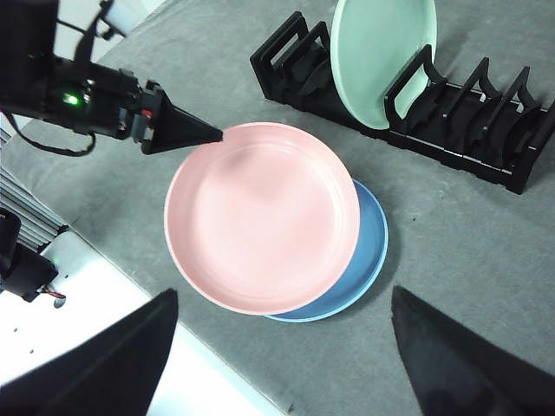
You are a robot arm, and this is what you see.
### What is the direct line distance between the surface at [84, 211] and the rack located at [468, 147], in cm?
Around 56.3 centimeters, point to point.

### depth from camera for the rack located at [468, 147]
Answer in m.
Approximately 0.464 meters.

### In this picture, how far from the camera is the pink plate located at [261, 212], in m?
About 0.423 meters from the camera.

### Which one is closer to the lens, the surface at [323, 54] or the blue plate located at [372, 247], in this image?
The closer one is the blue plate located at [372, 247].

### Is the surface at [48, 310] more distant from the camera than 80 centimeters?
nope

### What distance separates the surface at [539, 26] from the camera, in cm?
The camera is 56.2 centimeters from the surface at [539, 26].

